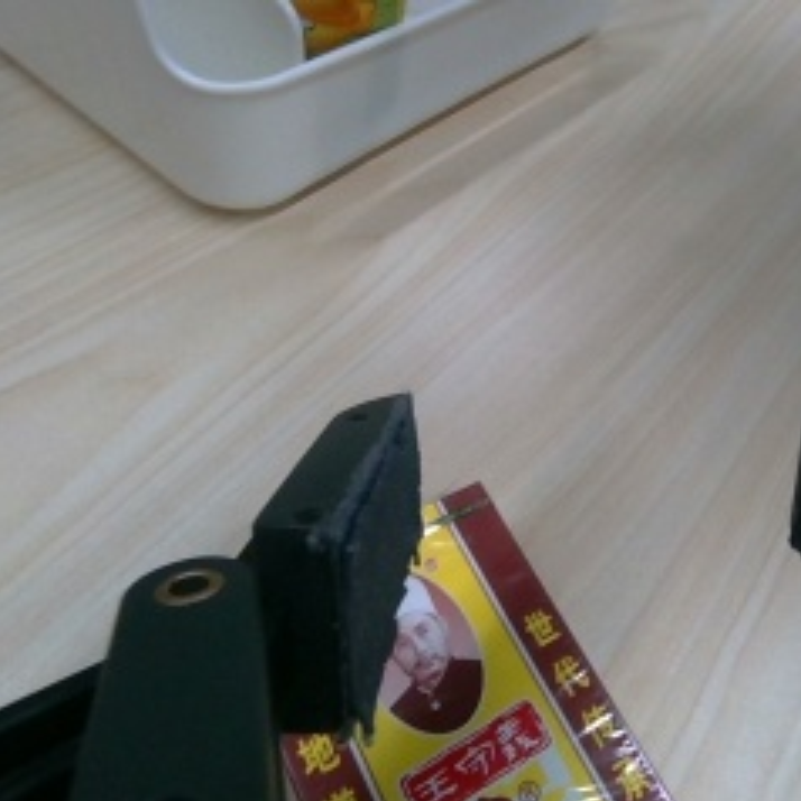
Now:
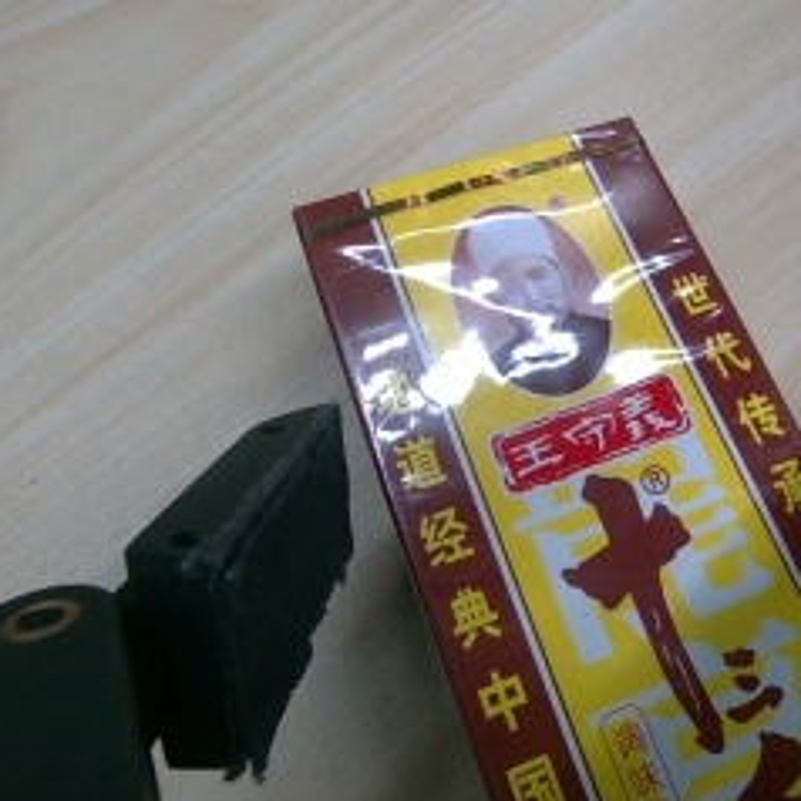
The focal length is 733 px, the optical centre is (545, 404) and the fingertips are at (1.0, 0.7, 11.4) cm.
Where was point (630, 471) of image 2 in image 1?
[509, 789]
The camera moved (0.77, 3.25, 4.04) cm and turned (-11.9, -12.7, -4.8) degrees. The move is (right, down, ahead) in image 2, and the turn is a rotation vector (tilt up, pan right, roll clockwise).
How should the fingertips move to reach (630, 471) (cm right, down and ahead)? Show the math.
Same point in image 1: (509, 789)
Lens distortion: small
Corrected for the turn = (509, 789) rotated by (11.9, 12.7, 4.8) degrees = (645, 616)
Parallax in y = 616 - 471 = 145 px
Pixels from centre = 616 - 404 = 212 px
Depth = (focal length * move down - pixels from centre * move ahead) / parallax = (733 * 3.25 - 212 * 4.04) / 145 = (2382.25 - 856.48) / 145 = 1525.77 / 145 = 10.5 cm
Right of the camera = (x - centre x) * depth / focal length = (630 - 545) * 10.5 / 733 = 1.2 cm
Down from the camera = (y - centre y) * depth / focal length = (471 - 404) * 10.5 / 733 = 1.0 cm
From the fingertips = (right, down, depth) - fingertips = (1.2, 1.0, 10.5) - (1.0, 0.7, 11.4) = (0.2, 0.3, -0.9) cm
Would closing now pinch that exact spot? yes
